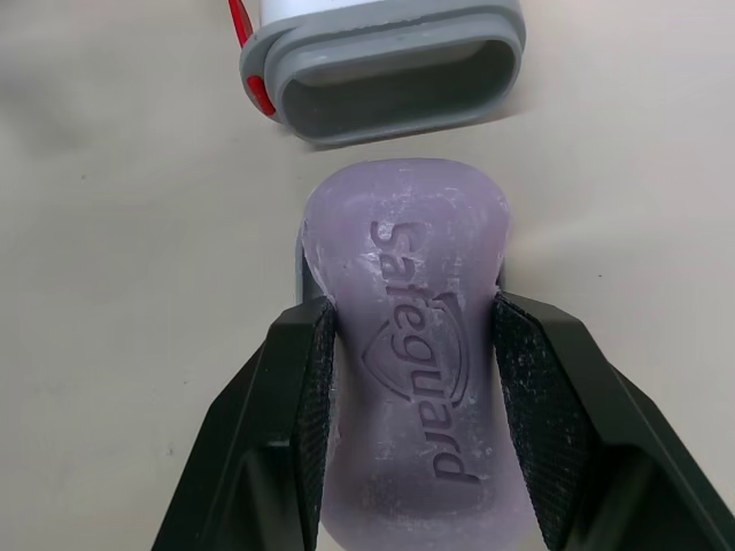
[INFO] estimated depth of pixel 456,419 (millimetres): 89
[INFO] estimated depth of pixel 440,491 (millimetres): 87
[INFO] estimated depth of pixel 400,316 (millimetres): 91
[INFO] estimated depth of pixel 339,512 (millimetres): 88
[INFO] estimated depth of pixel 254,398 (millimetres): 64
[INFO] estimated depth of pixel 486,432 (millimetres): 88
